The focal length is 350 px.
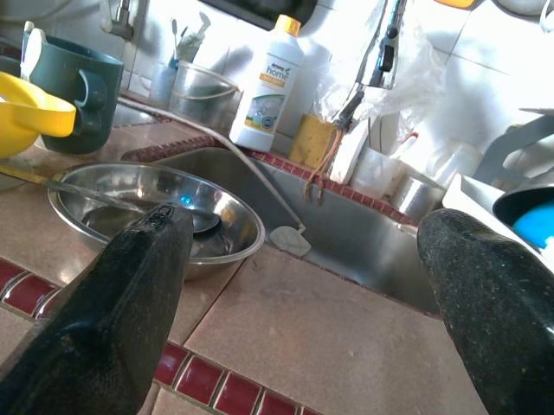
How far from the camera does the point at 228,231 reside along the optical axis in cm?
29.9

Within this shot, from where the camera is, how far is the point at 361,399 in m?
0.195

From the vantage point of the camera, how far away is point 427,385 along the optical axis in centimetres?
22.5

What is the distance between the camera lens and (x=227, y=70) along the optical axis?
0.706 m

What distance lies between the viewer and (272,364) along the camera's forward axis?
0.196 m

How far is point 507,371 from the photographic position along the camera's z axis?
0.065 m

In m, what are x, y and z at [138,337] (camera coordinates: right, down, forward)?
(-0.026, 0.026, 0.064)

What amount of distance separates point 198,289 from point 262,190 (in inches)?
16.68

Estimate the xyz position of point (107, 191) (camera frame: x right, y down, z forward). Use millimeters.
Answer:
(-130, -7, 263)

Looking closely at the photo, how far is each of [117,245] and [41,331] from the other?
2.1cm

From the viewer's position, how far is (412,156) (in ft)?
2.190

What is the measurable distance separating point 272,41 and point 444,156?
35.7 cm

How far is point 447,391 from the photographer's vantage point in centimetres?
22.6

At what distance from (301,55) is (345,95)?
0.339ft

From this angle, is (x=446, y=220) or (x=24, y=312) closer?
(x=446, y=220)

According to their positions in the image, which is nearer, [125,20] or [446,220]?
[446,220]

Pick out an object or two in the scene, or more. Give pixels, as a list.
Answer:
- spoon [131,201]

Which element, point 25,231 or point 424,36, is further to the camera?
point 424,36
